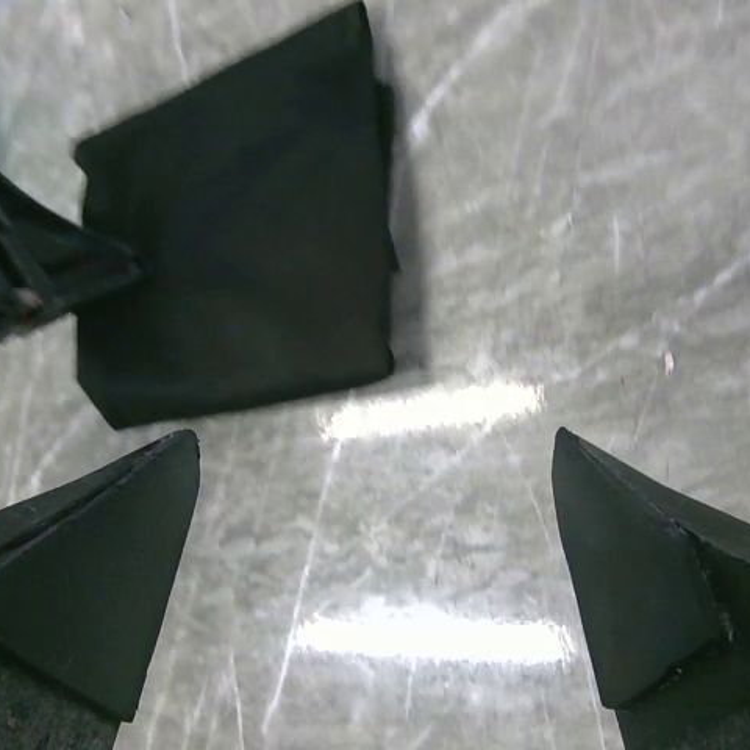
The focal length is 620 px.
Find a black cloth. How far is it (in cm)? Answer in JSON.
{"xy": [247, 186], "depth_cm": 38.2}
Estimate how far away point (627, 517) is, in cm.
10.0
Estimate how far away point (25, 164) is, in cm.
51.6
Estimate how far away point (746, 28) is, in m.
0.272
